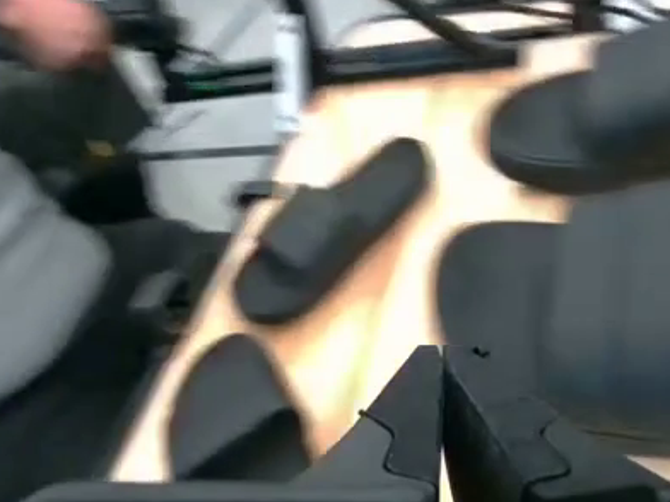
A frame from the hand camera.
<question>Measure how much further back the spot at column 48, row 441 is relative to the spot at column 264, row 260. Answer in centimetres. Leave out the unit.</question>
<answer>23</answer>
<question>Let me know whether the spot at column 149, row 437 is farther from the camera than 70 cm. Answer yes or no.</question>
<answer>no</answer>
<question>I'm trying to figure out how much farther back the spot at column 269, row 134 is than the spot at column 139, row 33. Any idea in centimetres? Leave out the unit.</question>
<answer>146</answer>
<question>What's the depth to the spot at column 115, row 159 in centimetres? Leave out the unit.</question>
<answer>108</answer>
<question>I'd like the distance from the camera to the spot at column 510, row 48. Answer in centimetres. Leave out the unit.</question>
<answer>66</answer>
